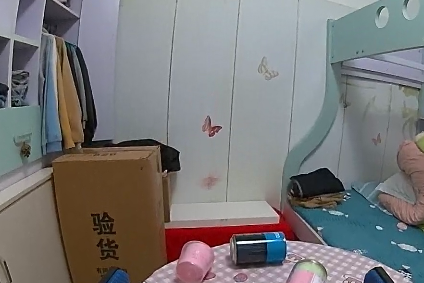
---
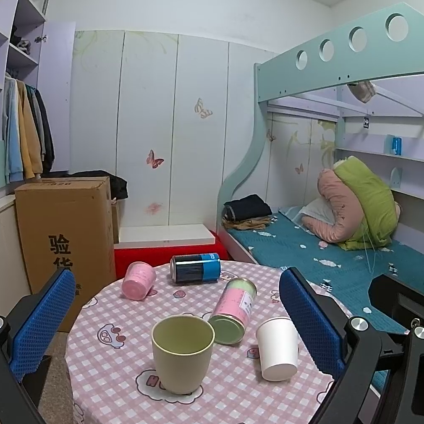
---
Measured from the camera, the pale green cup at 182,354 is 0.250 m away.
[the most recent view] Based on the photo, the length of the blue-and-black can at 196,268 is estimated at 0.118 m.
